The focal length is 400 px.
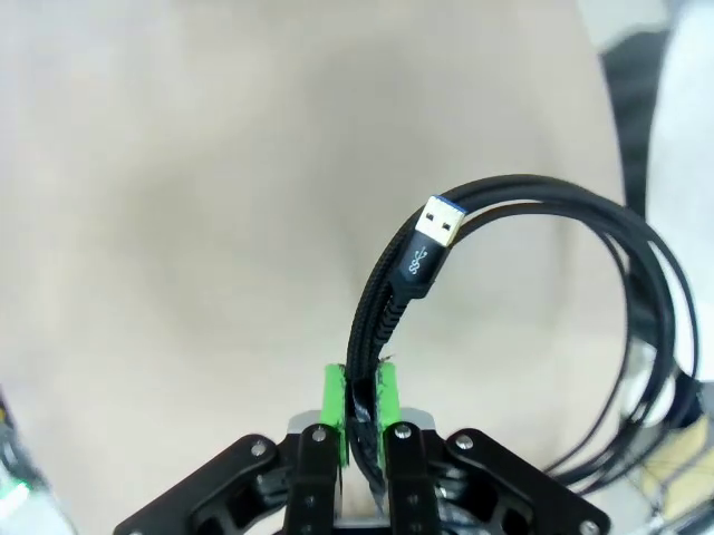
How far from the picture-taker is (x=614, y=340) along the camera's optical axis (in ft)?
0.95

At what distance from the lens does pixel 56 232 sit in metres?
0.26

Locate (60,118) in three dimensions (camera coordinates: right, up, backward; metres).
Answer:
(-0.234, 0.124, -0.240)

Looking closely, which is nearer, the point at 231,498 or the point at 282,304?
the point at 231,498

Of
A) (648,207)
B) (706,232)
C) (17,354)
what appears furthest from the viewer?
(17,354)

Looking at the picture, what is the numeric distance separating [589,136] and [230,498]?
1.017 ft

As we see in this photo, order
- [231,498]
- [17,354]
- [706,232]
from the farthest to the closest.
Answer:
[17,354] → [706,232] → [231,498]

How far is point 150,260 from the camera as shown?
26.6cm

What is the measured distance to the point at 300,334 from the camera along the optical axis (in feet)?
0.92

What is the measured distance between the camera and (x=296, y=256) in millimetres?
269

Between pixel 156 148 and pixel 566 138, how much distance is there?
0.29m

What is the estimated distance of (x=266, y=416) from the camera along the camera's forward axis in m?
0.29

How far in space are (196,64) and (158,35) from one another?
0.04m

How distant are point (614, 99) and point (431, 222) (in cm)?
26.6

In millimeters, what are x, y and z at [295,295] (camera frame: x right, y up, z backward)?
(-43, -14, -274)

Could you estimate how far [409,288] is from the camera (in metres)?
0.12

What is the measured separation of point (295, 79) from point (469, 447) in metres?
0.24

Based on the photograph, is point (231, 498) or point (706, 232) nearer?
point (231, 498)

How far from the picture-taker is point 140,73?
237 mm

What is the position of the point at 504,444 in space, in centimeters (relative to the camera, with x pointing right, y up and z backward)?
(12.3, -14.1, -30.4)

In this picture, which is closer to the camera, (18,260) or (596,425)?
(18,260)

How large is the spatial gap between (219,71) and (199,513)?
0.854 ft

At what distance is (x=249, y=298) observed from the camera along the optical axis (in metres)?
0.27
